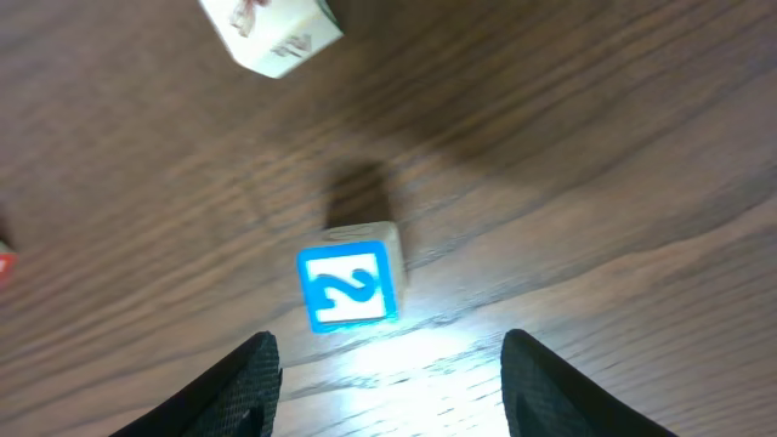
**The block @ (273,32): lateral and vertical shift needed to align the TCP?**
3.4 cm left, then 7.3 cm up

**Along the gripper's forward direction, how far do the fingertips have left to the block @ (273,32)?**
5.9 cm

